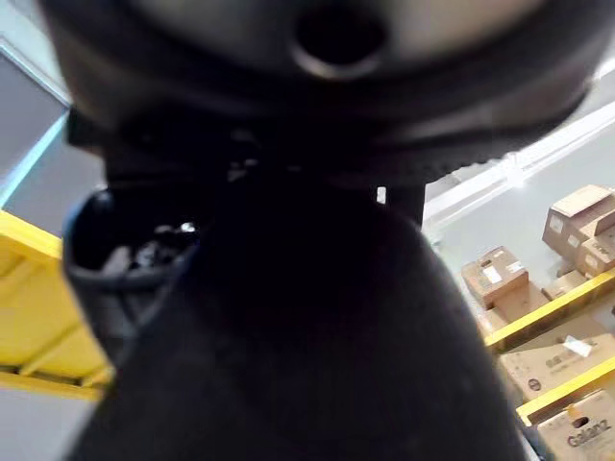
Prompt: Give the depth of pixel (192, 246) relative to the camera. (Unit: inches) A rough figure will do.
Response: 2

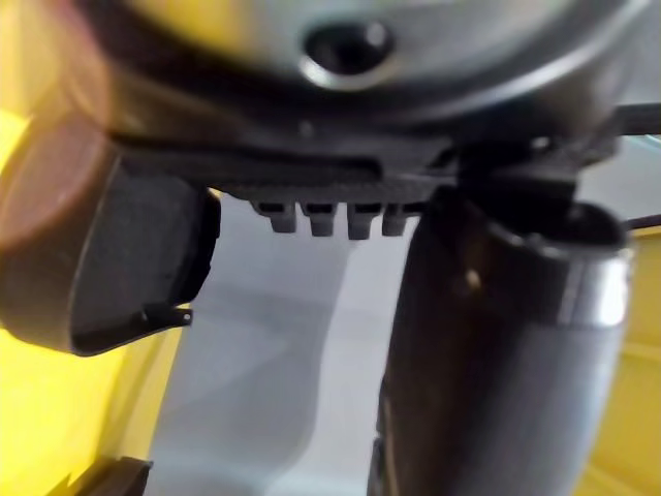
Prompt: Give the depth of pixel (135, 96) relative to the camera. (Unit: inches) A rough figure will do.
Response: 2

